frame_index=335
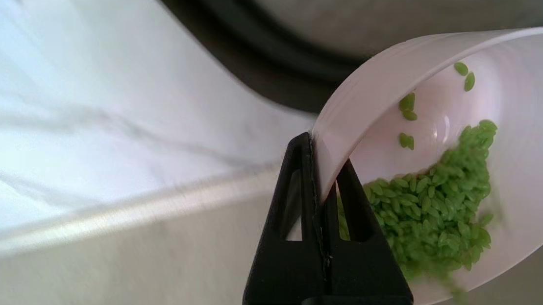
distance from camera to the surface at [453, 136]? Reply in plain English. Its depth is about 17.2 centimeters.
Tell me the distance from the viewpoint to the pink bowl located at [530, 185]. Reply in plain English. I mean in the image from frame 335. Roughly 15.2 centimeters.
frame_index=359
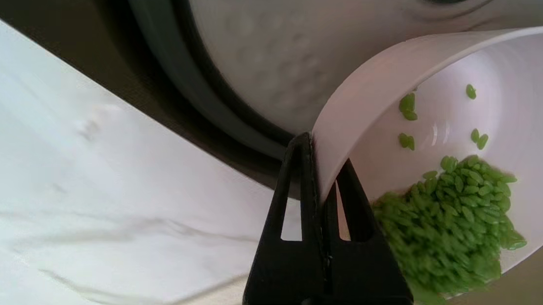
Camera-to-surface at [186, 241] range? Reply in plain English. I'd say 41.4 centimeters.
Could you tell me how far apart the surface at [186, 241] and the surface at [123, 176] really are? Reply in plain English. approx 11.9 centimeters
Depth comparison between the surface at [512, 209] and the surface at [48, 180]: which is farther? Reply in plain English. The surface at [48, 180], by depth.
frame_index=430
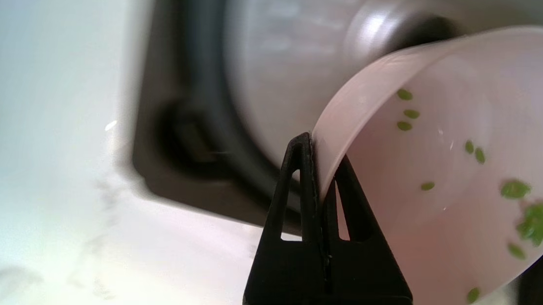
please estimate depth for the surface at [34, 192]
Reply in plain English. About 44.2 centimeters from the camera.
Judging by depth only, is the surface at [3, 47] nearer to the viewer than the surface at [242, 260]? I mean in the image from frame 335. Yep
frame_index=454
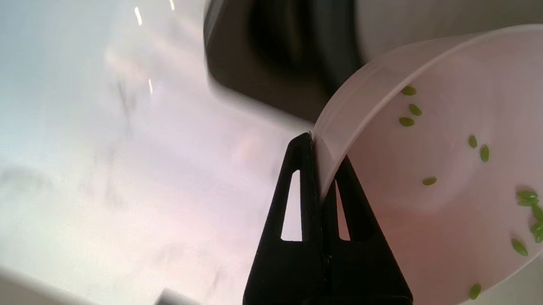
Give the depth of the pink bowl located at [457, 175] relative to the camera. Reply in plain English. 17.1 centimeters.
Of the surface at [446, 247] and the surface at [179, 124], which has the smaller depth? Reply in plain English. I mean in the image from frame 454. the surface at [446, 247]
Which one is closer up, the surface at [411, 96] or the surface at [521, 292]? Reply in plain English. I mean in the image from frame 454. Looks like the surface at [411, 96].
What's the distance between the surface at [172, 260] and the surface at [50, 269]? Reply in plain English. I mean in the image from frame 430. Around 21.4 centimeters.
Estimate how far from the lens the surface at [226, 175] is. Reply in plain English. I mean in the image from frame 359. Close to 35.6 centimeters.
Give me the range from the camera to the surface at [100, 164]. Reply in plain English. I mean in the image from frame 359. I'd say 34.9 centimeters.
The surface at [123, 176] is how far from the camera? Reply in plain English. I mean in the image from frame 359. Approximately 35.7 centimeters.
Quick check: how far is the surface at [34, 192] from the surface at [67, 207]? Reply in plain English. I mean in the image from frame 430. Close to 5.0 centimeters.
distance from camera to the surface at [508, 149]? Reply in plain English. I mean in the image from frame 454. Approximately 15.3 centimeters.
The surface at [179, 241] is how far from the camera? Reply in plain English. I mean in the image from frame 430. I'd say 42.5 centimeters.
